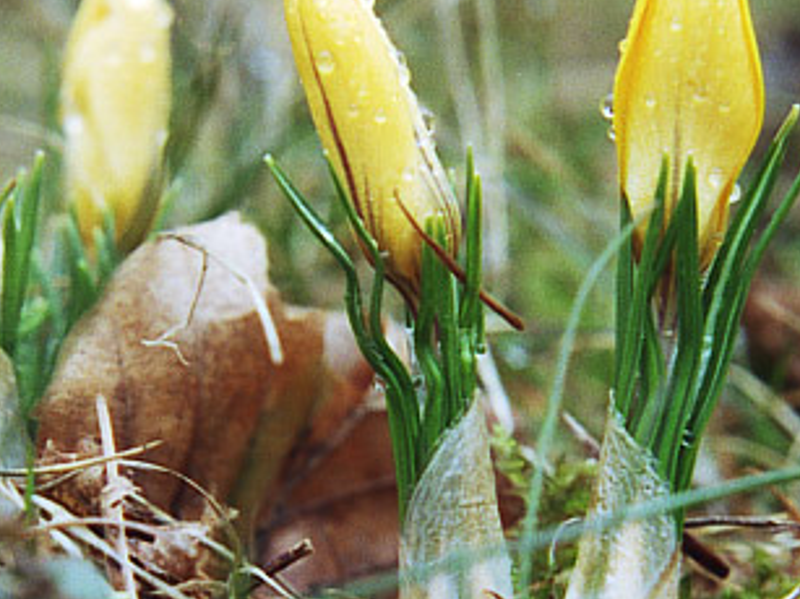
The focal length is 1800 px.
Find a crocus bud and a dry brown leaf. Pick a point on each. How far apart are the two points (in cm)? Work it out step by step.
Crocus bud: at (366, 113), depth ≈ 16.7 cm
Dry brown leaf: at (186, 373), depth ≈ 19.1 cm
Offset across the image ≈ 3.1 cm
Depth offset = 19.1 − 16.7 = 2.4 cm
Total distance = √(offset across the image² + depth offset²) = √(3.1² + 2.4²) = 3.9 cm
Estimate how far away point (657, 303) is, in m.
0.17
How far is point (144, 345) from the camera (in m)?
0.19
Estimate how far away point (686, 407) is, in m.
0.17
